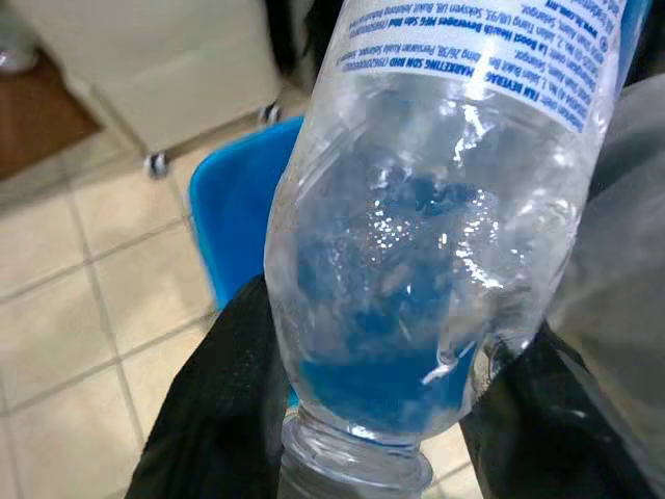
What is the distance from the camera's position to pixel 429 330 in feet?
0.206

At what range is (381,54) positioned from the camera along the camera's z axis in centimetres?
6.8

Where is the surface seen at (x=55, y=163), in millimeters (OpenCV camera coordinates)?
(-588, -181, 886)

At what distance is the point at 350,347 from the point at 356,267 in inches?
0.50

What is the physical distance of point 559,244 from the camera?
65 mm

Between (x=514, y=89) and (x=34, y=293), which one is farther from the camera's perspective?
(x=34, y=293)

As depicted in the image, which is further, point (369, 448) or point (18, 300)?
point (18, 300)

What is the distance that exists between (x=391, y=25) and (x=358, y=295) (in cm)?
4.3

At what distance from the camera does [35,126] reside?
0.838 m

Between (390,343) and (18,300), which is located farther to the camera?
(18,300)

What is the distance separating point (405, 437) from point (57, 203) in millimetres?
979

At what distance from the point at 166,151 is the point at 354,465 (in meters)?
0.911

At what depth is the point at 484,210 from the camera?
63mm

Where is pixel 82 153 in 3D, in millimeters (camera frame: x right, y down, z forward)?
(-534, -204, 892)

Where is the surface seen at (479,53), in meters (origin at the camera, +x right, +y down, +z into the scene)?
(0.021, -0.029, 0.063)

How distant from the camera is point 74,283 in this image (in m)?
0.806

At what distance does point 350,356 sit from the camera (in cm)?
6.7

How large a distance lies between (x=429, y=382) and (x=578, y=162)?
0.041 metres

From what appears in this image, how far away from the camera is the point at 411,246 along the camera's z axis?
0.211ft

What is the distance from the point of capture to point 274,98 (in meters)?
0.818

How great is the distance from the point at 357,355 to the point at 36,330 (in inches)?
36.15
